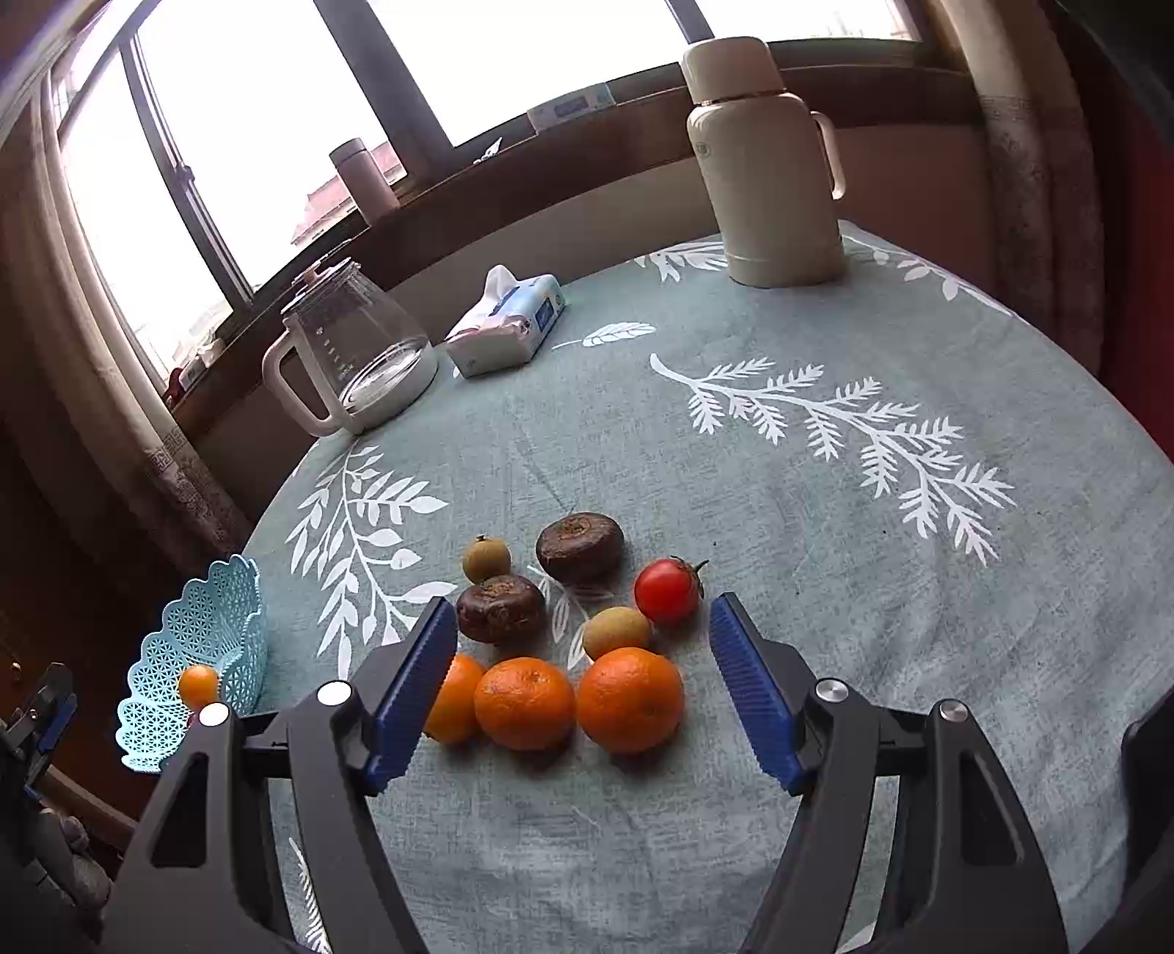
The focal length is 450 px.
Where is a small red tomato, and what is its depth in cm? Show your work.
Pixel: (666, 588)
Opposite edges: (634, 588), (702, 591)
Apparent size = sqrt((702 - 634)^2 + (591 - 588)^2) = 68 px
Actual size: about 2.9 cm
Depth = focal length * actual size / apparent size = 450 * 2.9 / 68 = 19.2 cm
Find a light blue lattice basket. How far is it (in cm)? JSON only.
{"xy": [213, 624], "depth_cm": 30.1}
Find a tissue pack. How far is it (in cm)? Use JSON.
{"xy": [503, 329], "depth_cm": 42.0}
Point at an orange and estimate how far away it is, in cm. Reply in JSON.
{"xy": [523, 704], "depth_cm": 15.4}
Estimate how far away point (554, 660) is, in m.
0.198
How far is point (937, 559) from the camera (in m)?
0.148
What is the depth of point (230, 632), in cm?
30.2
